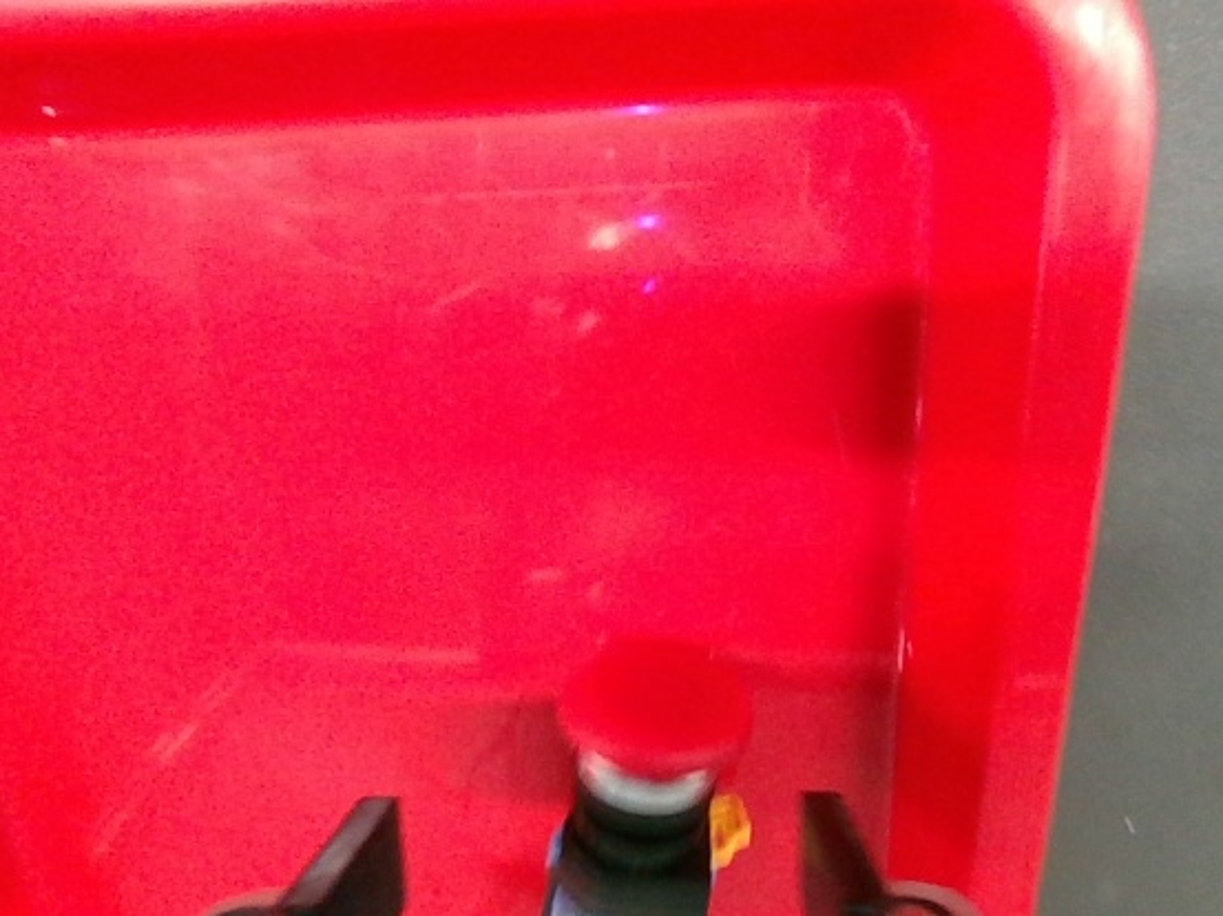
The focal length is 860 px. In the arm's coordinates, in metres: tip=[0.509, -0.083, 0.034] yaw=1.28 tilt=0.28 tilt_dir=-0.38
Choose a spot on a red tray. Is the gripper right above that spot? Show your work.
Red tray: pixel (412, 352)
Going straight down, the gripper lands at: (607, 824)
Gap right in the picture ≈ -0.036 m
Gap up in the picture ≈ 0.092 m
Picture right, in the arm's axes = (cos(yaw), sin(yaw)) = (cos(1.28), sin(1.28)) = (0.287, 0.958)
Picture up, in the arm's axes = (-sin(yaw), cos(yaw)) = (-0.958, 0.287)
Move = gap right * picture right + gap up * picture up = -0.036 * (0.287, 0.958) + 0.092 * (-0.958, 0.287) = (-0.098, -0.008) m
New position = tip + move = (0.509, -0.083) + (-0.098, -0.008) = (0.411, -0.091) m
Length of the move = sqrt((-0.098)^2 + (-0.008)^2) = 0.098 m
Lined up (within 0.02 m)? 0.098 >= 0.02, so no
